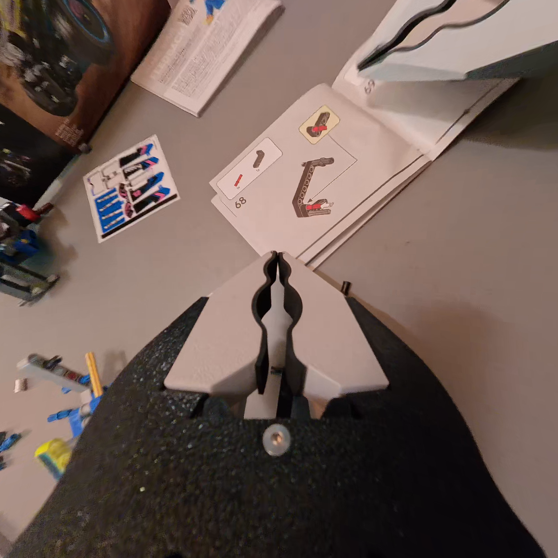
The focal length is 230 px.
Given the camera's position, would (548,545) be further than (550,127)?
No

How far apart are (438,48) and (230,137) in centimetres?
15.2

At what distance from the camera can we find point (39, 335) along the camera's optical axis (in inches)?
7.94

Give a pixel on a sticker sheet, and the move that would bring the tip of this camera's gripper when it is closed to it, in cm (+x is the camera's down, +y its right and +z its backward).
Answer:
(130, 187), offset (-7.1, -13.8, -6.5)

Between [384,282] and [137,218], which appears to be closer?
[384,282]

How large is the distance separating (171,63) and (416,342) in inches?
13.15

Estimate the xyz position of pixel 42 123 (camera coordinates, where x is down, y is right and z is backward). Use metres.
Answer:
(-0.136, -0.207, -0.205)

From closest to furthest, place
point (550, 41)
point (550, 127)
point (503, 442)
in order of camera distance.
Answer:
point (550, 41), point (503, 442), point (550, 127)

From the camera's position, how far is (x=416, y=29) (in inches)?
7.29

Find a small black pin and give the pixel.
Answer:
(346, 286)

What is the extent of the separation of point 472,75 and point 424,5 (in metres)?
0.043

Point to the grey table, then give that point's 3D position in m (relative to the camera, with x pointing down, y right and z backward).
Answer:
[452,271], at (-0.005, 0.112, -0.150)

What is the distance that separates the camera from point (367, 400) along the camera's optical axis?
0.061 metres

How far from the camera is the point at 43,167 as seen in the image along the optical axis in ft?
0.723

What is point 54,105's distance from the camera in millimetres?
206

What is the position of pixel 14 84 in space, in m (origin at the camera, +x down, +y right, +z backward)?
(-0.151, -0.206, -0.182)

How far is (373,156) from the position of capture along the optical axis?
6.87 inches

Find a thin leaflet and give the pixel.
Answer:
(205, 54)

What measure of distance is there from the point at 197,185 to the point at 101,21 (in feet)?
0.563

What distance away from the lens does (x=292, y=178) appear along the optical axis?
0.185 m

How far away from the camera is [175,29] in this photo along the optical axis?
239 millimetres
